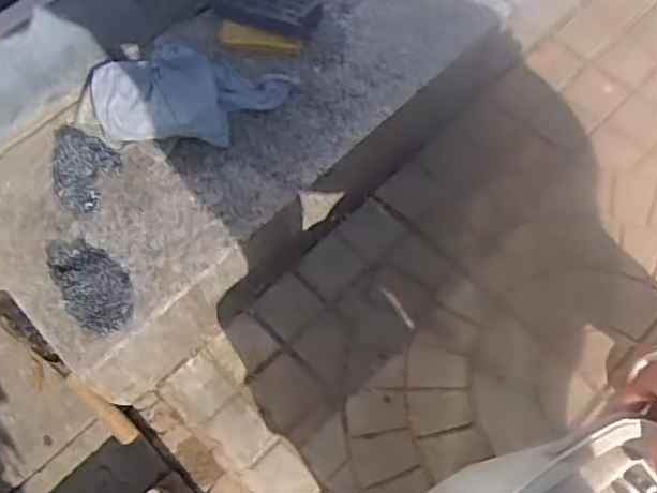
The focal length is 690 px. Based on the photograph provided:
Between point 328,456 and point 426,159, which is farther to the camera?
point 426,159

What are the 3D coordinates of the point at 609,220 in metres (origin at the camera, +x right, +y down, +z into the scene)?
(0.373, -0.035, 0.911)

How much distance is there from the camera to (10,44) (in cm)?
75.8

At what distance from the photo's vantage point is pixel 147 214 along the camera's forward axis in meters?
0.78

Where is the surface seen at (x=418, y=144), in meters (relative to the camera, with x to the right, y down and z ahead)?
(0.122, -0.138, 0.927)

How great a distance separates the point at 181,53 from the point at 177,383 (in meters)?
0.40

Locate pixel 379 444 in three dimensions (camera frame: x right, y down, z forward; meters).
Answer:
(0.061, 0.236, 0.817)

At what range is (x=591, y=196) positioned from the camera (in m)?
0.92

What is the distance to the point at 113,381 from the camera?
2.467ft

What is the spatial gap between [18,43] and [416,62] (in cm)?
46.6

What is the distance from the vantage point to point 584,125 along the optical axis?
970mm

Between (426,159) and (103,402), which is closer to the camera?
(103,402)

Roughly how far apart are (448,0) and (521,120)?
192mm

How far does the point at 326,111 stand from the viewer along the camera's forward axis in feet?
2.73

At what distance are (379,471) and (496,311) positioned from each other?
248 millimetres

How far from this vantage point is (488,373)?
85.1 cm

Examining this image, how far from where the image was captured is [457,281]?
885 mm

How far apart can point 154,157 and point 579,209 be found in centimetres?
55.2

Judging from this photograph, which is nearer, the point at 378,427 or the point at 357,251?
the point at 378,427

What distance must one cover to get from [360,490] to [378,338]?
0.18 metres

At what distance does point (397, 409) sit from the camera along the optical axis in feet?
2.73
